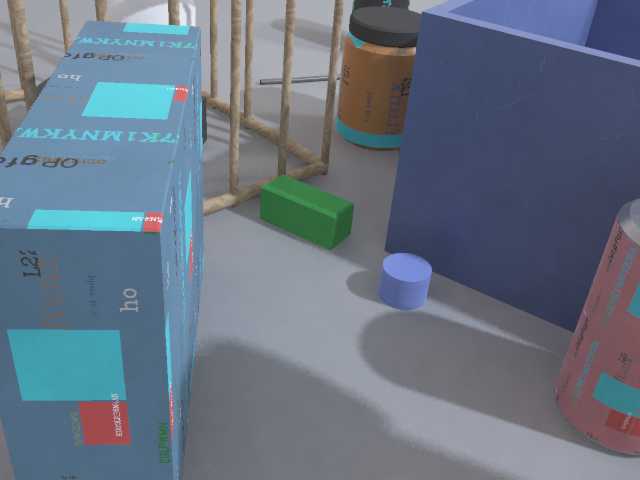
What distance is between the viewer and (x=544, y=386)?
403 mm

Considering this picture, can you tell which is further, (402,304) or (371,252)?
(371,252)

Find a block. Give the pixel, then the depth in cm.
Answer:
[306,211], 49.6 cm

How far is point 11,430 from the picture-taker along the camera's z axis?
0.863 feet

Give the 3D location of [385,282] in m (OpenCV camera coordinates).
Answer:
(0.042, 0.027, 0.448)

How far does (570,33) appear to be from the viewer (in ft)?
2.211

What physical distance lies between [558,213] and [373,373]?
14.4 centimetres

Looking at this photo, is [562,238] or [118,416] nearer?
[118,416]

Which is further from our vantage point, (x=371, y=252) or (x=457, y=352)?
(x=371, y=252)

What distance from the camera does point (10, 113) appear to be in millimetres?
644

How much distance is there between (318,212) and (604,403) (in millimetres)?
223

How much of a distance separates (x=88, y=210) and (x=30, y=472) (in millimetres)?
120

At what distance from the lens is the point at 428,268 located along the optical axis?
45.2cm

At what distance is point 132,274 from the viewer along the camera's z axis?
228 millimetres

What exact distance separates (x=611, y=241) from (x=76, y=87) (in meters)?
0.255

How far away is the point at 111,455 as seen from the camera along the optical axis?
27.5 cm

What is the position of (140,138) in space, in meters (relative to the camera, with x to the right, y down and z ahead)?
(-0.069, -0.039, 0.270)

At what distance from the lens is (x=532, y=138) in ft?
1.333
